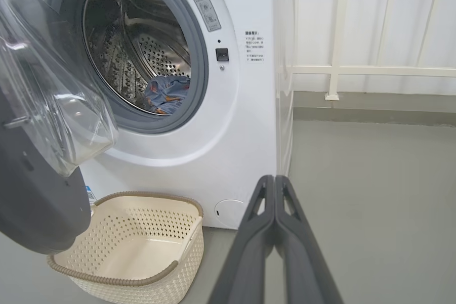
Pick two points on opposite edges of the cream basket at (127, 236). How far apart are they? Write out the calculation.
Actual size ≈ 24.0 cm
Endpoints: (117, 303), (135, 192)
Apparent size = sqrt((135 - 117)^2 + (303 - 192)^2) = 112 px
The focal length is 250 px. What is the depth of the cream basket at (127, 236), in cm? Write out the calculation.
Depth = focal length * actual size / apparent size = 250 * 24.0 / 112 = 53.6 cm
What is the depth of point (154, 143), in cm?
55.1
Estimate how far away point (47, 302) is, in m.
0.496
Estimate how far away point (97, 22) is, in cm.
51.7
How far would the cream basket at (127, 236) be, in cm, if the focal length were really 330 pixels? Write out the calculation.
Depth = focal length * actual size / apparent size = 330 * 24.0 / 112 = 70.7 cm
